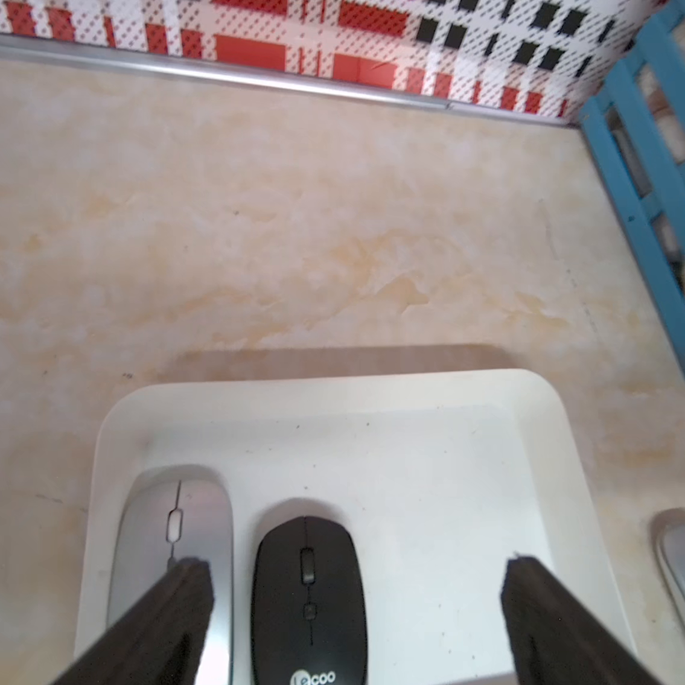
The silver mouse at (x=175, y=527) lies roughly 14.8 centimeters from the fingertips.
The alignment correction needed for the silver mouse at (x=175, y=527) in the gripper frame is 9.0 centimeters to the left and 8.1 centimeters down.
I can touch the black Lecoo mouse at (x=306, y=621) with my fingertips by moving 2.2 centimeters to the left, 11.1 centimeters down and 5.9 centimeters forward.
